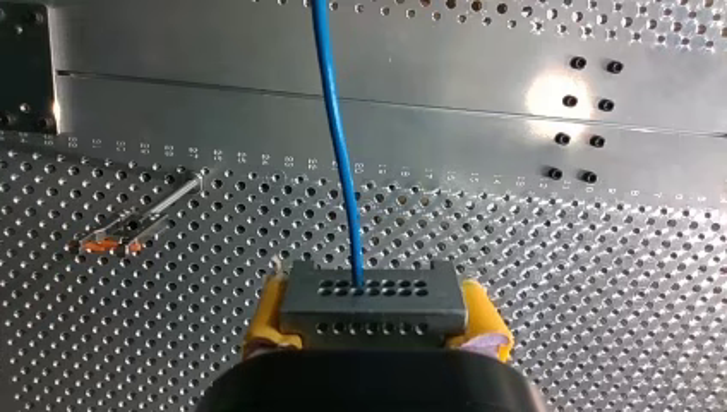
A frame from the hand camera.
Question: Find the distance between the point at x=338, y=38 and the camera. Round it.
Answer: 41 cm

Question: Is the point at x=180, y=45 less than 30 cm from the camera?
Answer: No

Question: How far is the point at x=153, y=42 from where the picture was taken? Round it.
Answer: 41 cm

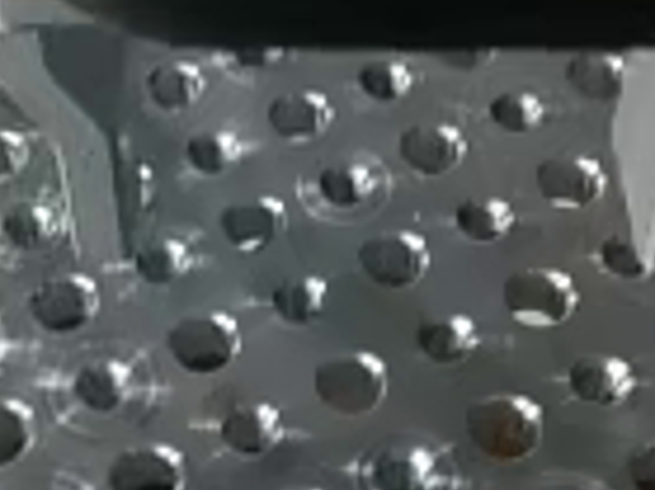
Question: Find the distance between the point at x=285, y=106 and the camera. Round it.
Answer: 21 cm

Question: Is the point at x=237, y=379 less than 10 cm from the camera?
Answer: No

Question: How far is the point at x=318, y=171 from where the picture was taken? Round it.
Answer: 20 cm

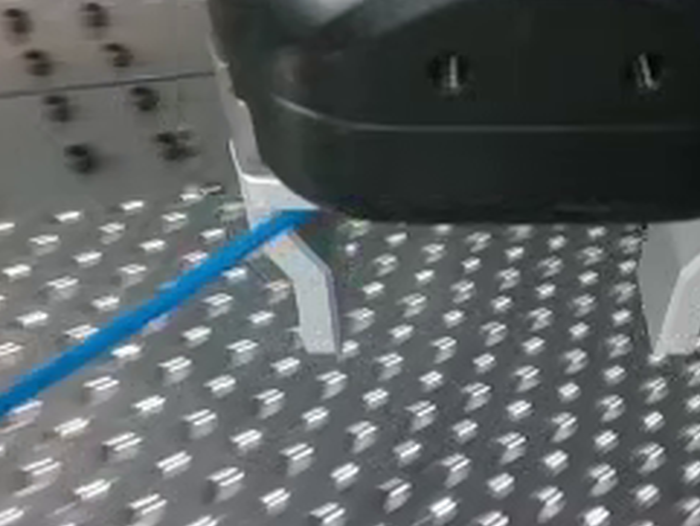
Question: Find the distance between the point at x=59, y=524 and the camera. Round it.
Answer: 22 cm

Question: Is the point at x=434, y=524 less than 10 cm from the camera?
Answer: No

Question: How far is the point at x=216, y=225 from where the picture was taken? Round it.
Answer: 30 cm

